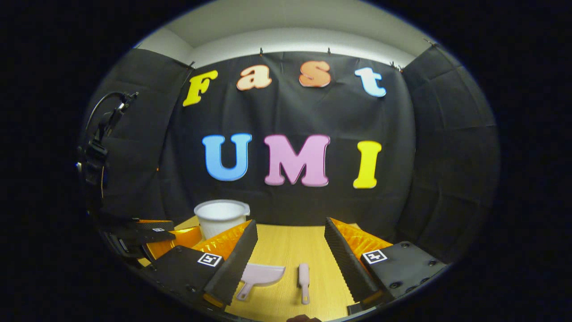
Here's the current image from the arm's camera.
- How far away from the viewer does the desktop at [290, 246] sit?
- 512 mm
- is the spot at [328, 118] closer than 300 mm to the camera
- no
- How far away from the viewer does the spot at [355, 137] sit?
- 545 mm
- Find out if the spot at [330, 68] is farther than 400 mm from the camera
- yes
